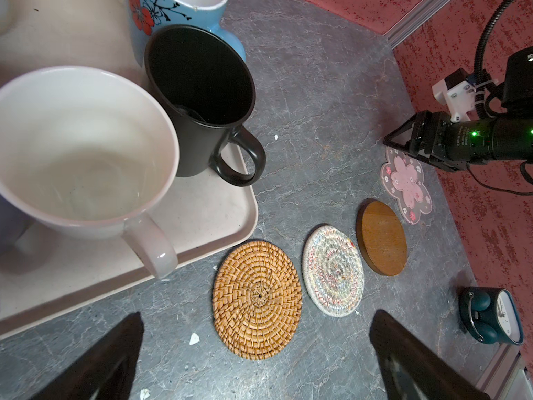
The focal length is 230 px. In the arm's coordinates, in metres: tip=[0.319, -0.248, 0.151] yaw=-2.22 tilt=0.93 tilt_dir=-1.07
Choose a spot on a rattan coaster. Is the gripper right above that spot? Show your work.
Rattan coaster: pixel (258, 295)
Spot straight below the gripper: (178, 304)
Gap right in the image ≈ 0.080 m
Gap up in the image ≈ 0.004 m
Image right, in the arm's axes = (cos(yaw), sin(yaw)) = (cos(-2.22), sin(-2.22)) = (-0.605, -0.797)
Image up, in the arm's axes = (-sin(yaw), cos(yaw)) = (0.797, -0.605)
Move = gap right × image right + gap up × image up = 0.080 × (-0.605, -0.797) + 0.004 × (0.797, -0.605) = (-0.045, -0.066) m
Target = tip + move = (0.319, -0.248) + (-0.045, -0.066) = (0.274, -0.314) m
Distance to move = √((-0.045)² + (-0.066)²) = 0.080 m
Lined up (within 0.02 m)? 0.080 ≥ 0.02, so no
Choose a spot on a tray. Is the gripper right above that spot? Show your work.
Tray: pixel (56, 273)
Spot straight below the gripper: (178, 304)
Gap right in the image ≈ -0.092 m
Gap up in the image ≈ 0.023 m
Image right, in the arm's axes = (cos(yaw), sin(yaw)) = (cos(-2.22), sin(-2.22)) = (-0.605, -0.797)
Image up, in the arm's axes = (-sin(yaw), cos(yaw)) = (0.797, -0.605)
Move = gap right × image right + gap up × image up = -0.092 × (-0.605, -0.797) + 0.023 × (0.797, -0.605) = (0.074, 0.059) m
Target = tip + move = (0.319, -0.248) + (0.074, 0.059) = (0.393, -0.189) m
Distance to move = √(0.074² + 0.059²) = 0.095 m
Lined up (within 0.02 m)? 0.095 ≥ 0.02, so no
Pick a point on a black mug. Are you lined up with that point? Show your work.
Black mug: pixel (200, 79)
Spot straight below the gripper: (178, 304)
Gap right in the image ≈ -0.012 m (as if seen from straight overhead; perspective puts the point's pixel right of the landing spot)
Gap up in the image ≈ 0.186 m
Image right, in the arm's axes = (cos(yaw), sin(yaw)) = (cos(-2.22), sin(-2.22)) = (-0.605, -0.797)
Image up, in the arm's axes = (-sin(yaw), cos(yaw)) = (0.797, -0.605)
Move = gap right × image right + gap up × image up = -0.012 × (-0.605, -0.797) + 0.186 × (0.797, -0.605) = (0.156, -0.103) m
Target = tip + move = (0.319, -0.248) + (0.156, -0.103) = (0.475, -0.351) m
Distance to move = √(0.156² + (-0.103)²) = 0.187 m
Lined up (within 0.02 m)? 0.187 ≥ 0.02, so no
